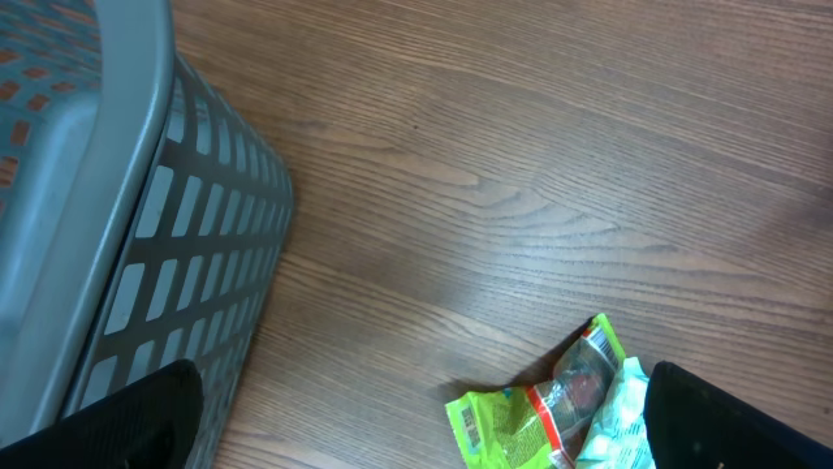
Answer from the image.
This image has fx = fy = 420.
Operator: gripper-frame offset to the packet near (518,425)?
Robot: 7.9 cm right; 20.8 cm down; 16.3 cm forward
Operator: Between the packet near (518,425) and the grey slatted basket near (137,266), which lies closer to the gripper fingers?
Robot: the grey slatted basket
